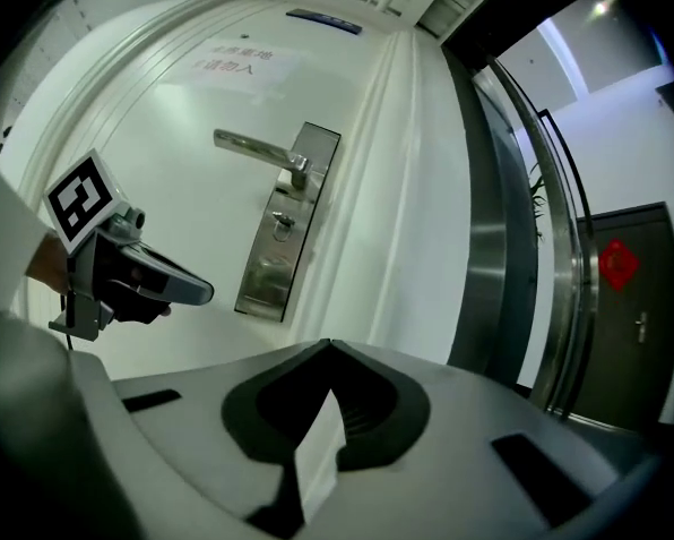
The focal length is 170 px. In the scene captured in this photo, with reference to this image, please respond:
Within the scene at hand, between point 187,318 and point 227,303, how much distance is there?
0.070 metres

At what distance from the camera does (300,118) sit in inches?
9.42

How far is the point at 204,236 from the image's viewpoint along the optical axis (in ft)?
0.662

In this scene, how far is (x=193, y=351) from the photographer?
192 millimetres

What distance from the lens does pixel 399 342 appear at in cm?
23.5

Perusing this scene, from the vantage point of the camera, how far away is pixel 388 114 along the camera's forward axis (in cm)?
24.2

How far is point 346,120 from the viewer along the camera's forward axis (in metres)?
0.262

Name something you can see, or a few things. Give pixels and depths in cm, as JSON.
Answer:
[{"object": "lever", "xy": [256, 148], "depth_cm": 16.0}, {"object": "key", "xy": [281, 219], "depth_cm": 22.0}, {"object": "lock plate", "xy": [296, 241], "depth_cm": 22.9}]

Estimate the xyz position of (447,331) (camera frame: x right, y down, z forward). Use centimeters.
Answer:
(18.9, 10.6, 25.8)

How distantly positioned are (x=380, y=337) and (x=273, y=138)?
347mm

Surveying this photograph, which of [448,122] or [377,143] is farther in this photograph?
[448,122]

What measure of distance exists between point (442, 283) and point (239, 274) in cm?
31.2

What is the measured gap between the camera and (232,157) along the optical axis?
0.211 m

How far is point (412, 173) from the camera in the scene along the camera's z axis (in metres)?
0.235

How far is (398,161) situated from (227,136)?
0.245 meters

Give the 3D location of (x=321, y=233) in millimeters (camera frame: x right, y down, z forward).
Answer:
(-22, -53, 245)

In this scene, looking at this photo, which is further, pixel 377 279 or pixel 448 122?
pixel 448 122
